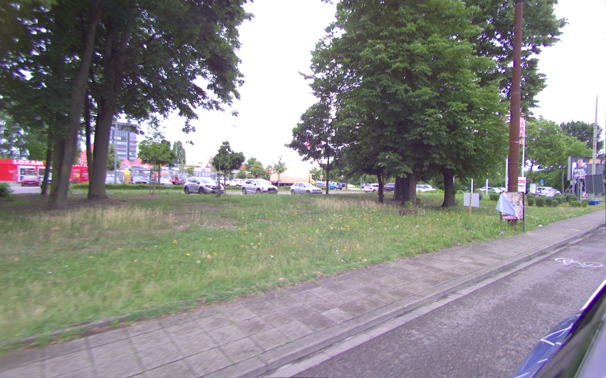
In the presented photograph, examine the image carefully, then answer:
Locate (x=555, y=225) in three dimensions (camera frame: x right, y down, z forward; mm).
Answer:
(9779, 1470, 11947)

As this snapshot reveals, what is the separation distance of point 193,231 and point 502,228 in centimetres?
892

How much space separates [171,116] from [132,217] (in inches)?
398

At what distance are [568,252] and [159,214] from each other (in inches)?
479

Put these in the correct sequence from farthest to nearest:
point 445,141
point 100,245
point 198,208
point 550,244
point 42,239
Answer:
point 445,141 → point 198,208 → point 550,244 → point 42,239 → point 100,245

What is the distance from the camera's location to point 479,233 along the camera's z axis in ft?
27.6

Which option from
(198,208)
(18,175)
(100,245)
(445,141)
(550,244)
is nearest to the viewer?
(100,245)

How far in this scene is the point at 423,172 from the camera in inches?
699

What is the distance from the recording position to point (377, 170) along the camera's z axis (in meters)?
21.2

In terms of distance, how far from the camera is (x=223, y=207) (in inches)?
593

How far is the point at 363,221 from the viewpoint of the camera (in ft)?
29.0

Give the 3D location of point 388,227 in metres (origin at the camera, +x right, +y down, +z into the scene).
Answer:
(2.43, 1.11, 8.52)

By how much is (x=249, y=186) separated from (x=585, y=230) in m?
24.8

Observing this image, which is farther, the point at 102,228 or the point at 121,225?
the point at 121,225

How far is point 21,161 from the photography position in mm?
51156

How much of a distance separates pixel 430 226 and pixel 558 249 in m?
3.04

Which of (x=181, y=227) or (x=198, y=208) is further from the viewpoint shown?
(x=198, y=208)

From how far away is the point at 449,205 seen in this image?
789 inches

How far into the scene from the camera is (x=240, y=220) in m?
10.5

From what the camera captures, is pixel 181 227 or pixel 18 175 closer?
pixel 181 227

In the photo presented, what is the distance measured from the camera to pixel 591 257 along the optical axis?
7.11 m

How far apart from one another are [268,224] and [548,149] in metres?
56.2

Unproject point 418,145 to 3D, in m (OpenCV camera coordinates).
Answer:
(6.24, -2.04, 16.37)
